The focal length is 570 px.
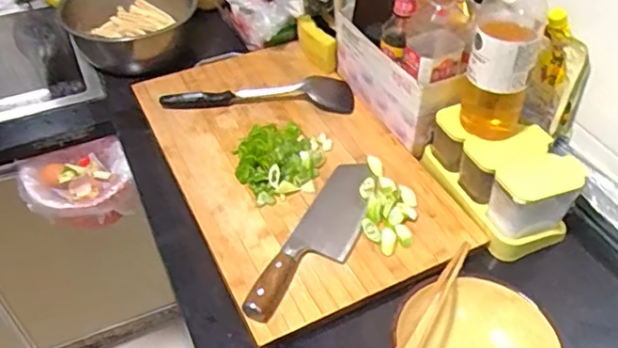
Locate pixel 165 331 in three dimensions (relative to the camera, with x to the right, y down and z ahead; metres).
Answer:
(-0.350, 0.384, 1.404)

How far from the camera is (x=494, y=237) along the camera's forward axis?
2.463 feet

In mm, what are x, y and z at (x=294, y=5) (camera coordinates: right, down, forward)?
(-25, -291, 992)

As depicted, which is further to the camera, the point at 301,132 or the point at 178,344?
the point at 178,344

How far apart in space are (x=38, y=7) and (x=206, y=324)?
0.800 m

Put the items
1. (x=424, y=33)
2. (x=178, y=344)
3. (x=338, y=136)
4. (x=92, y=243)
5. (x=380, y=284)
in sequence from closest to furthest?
(x=380, y=284) < (x=424, y=33) < (x=338, y=136) < (x=92, y=243) < (x=178, y=344)

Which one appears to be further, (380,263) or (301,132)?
(301,132)

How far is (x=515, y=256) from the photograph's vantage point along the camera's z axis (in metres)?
0.755

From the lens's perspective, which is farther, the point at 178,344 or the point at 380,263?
the point at 178,344

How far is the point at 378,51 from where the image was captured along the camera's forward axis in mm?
890

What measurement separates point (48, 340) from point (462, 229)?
3.289 ft

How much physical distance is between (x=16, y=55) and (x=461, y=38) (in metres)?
0.876

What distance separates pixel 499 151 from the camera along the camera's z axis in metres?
0.763

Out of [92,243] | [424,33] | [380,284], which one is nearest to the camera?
[380,284]

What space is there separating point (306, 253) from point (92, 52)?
1.720 feet

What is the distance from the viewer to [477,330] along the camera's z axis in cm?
64.5

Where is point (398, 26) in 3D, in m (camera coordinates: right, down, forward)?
(0.128, -0.210, 0.820)

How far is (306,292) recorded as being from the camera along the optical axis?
69.4cm

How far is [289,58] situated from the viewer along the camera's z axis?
1.043 m

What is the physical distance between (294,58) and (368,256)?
0.450m

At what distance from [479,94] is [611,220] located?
237mm

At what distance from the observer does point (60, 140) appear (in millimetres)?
930

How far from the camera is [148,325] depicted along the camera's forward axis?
1.407 m
